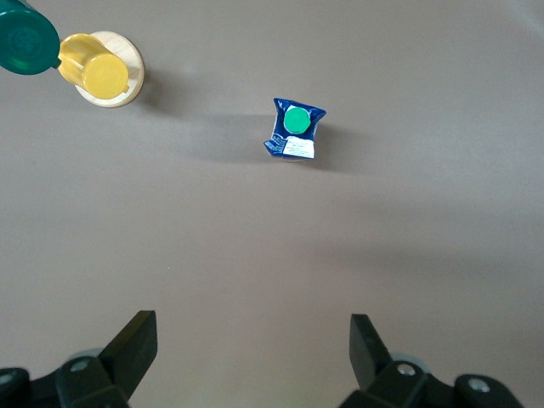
Using the gripper's own axes, the move from the fingertips to the milk at pixel (296, 129) is 1 inch right, 5 inches up and 10 inches forward.
